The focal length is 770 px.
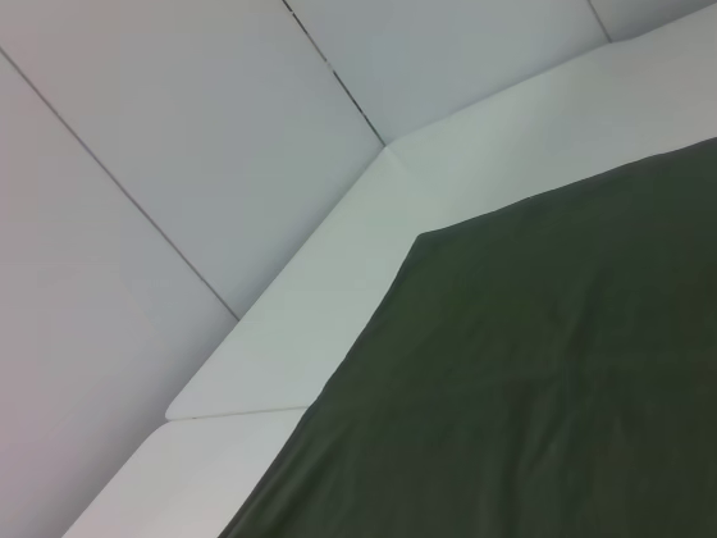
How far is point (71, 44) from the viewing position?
92.0 cm

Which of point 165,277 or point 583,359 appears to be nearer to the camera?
point 583,359

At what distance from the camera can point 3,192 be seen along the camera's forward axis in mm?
862

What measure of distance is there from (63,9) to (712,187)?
0.739 meters

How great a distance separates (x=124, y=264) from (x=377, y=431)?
483mm

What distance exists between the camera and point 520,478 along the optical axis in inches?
17.43

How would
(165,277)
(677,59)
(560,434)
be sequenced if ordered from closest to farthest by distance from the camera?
(560,434) → (677,59) → (165,277)

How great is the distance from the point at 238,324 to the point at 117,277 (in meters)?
0.159

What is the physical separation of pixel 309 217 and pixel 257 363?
0.327m

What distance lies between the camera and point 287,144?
1.104 metres

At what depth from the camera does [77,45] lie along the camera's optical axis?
3.034ft

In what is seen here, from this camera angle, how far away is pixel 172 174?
99.0cm

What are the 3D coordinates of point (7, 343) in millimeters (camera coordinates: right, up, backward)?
(-380, -81, -855)

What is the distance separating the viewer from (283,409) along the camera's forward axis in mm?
715

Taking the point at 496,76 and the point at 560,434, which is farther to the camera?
the point at 496,76

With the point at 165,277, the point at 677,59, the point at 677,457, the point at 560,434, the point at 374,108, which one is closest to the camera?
the point at 677,457

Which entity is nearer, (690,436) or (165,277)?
(690,436)

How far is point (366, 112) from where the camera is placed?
46.86 inches

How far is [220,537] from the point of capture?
59.9cm

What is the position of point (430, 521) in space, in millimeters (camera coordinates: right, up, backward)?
(43, -150, -462)

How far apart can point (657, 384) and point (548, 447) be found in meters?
0.071

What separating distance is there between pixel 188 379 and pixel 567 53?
632 millimetres

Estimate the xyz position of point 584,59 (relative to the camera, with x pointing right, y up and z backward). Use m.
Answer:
(0.279, 0.259, -0.957)
